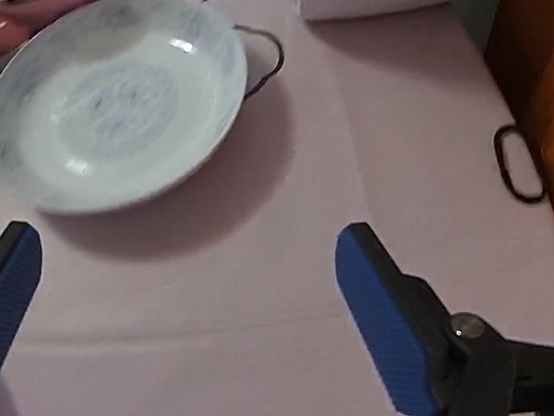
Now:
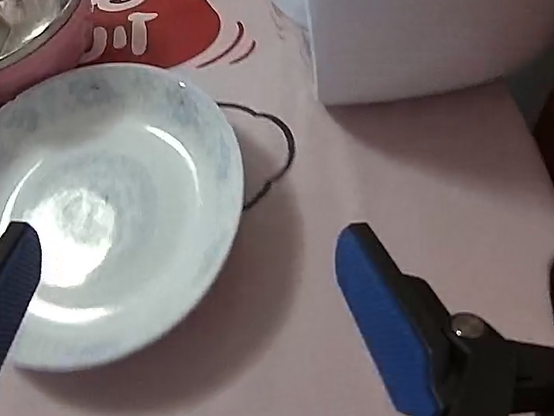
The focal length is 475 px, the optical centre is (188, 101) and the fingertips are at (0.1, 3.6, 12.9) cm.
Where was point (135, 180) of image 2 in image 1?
[156, 80]
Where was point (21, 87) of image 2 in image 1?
[58, 14]
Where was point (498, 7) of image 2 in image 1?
out of view
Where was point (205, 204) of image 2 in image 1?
[214, 91]
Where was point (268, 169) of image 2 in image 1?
[264, 69]
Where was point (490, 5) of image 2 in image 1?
out of view
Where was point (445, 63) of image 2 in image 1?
out of view
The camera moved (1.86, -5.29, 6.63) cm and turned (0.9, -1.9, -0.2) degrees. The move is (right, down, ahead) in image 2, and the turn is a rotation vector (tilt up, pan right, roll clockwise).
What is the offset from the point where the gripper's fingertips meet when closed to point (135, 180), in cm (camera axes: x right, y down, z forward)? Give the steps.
Match in image 1: (156, 80)
Lens distortion: small
With the camera's turn undone = (156, 80) rotated by (-0.9, 1.9, 0.2) degrees = (172, 87)
Disparity in y = 87 - 180 = -93 px
Pixels from centre = 87 - 101 = -14 px
Depth = (focal length × move down - pixels from centre × move ahead) / disparity = (475 × (-5.29) - (-14) × 6.63) / (-93) = (-2512.75 - (-92.82)) / (-93) = -2419.93 / (-93) = 26.0 cm
Right of the camera = (x - centre x) × depth / focal length = (135 - 188) × 26.0 / 475 = -2.9 cm
Down from the camera = (y - centre y) × depth / focal length = (180 - 101) × 26.0 / 475 = 4.3 cm
Offset = (right, down, depth) - fingertips = (-2.9, 4.3, 26.0) - (0.1, 3.6, 12.9) = (-3.0, 0.7, 13.1) cm
Between the fingers? no
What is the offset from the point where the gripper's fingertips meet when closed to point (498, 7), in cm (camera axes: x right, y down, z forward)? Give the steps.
Match in image 1: out of view, so can't triangulate
Estimated depth ≈ 18.5 cm
Right of the camera ≈ 14.5 cm
Down from the camera ≈ -4.4 cm
Offset = (right, down, depth) - fingertips = (14.5, -4.4, 18.5) - (0.1, 3.6, 12.9) = (14.4, -8.0, 5.6) cm
Between the fingers? no
